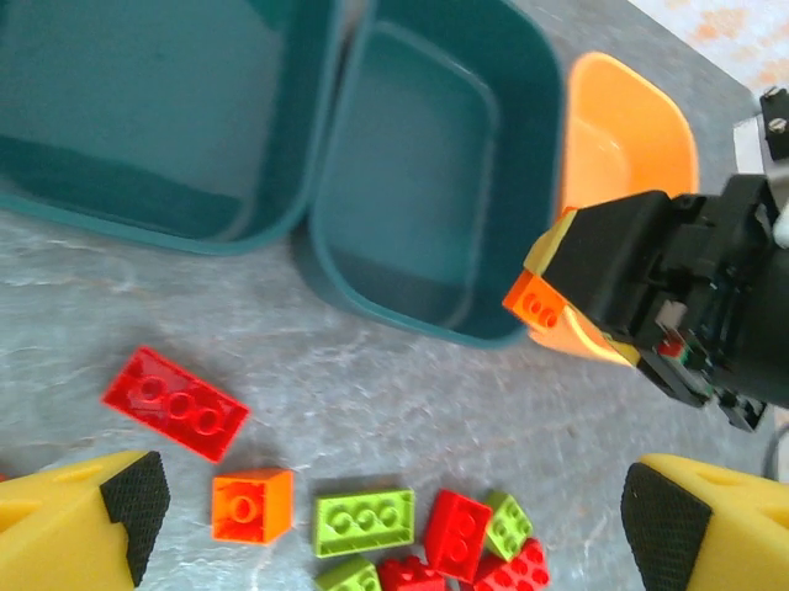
> Considering only down and up in the image, which one backs the gripper off from the small orange cube at 253,505?
up
> Toward the red brick at 175,404, does the small orange cube at 253,505 need to move up or down in the image?
up
> Based on this photo, does the end effector appear right of the small orange cube at 253,505? True or false?
true
> Which lateral side of the fingertips, as seen in the photo, is the red brick at 175,404 on?
left
> Along the gripper's pointing axis, does a displacement of 2 in leave the fingertips short of the plane level with the small orange cube at 253,505? True or false?
true
